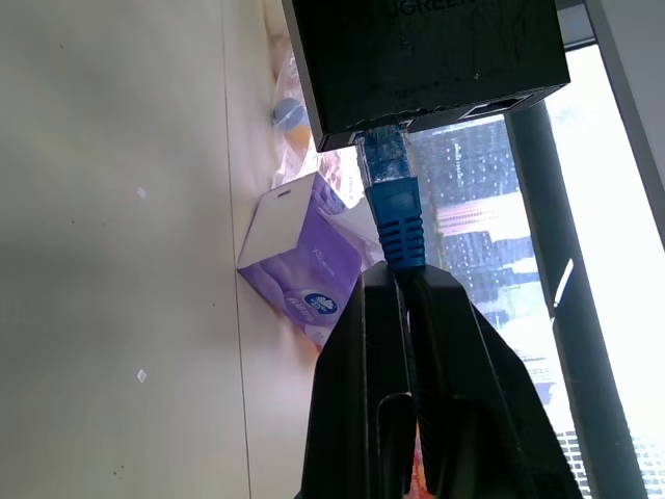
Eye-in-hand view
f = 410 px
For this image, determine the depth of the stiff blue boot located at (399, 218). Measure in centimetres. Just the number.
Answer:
8.9
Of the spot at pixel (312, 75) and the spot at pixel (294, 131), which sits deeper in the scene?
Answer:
spot at pixel (294, 131)
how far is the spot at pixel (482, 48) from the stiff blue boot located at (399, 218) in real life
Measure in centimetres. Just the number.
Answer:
3.7
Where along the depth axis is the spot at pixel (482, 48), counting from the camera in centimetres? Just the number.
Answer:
7.9
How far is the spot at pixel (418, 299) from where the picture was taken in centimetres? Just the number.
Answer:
7.7
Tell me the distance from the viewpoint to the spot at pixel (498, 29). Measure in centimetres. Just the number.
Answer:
7.9
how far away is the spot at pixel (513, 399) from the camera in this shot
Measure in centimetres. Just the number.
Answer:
6.1
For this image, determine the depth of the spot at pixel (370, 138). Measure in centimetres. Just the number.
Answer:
8.7
